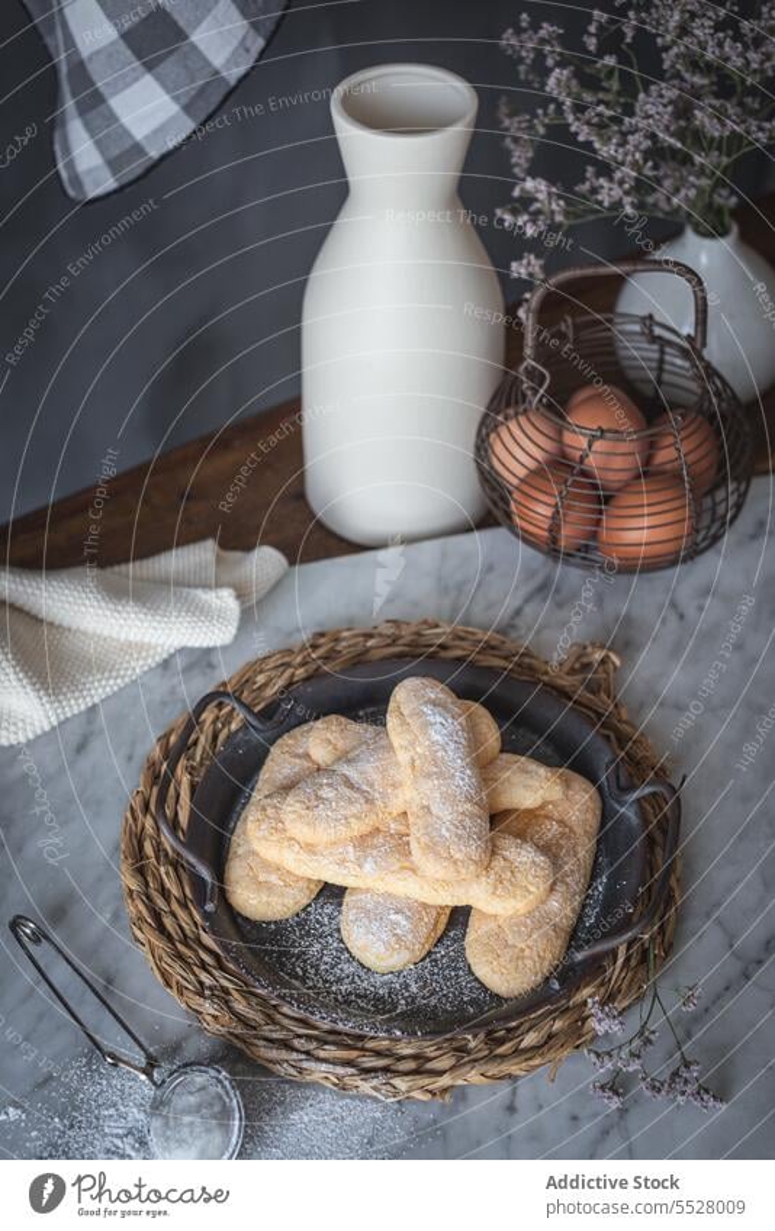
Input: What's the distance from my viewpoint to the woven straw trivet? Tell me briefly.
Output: The woven straw trivet appears at a camera distance of 38.4 inches.
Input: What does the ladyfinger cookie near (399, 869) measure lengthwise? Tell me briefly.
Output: The maximum extent of the ladyfinger cookie near (399, 869) is roughly 5.7 inches.
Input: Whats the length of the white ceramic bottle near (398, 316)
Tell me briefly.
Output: The estimate for the length of the white ceramic bottle near (398, 316) is 11.0 inches.
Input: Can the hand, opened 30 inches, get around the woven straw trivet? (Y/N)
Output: Y
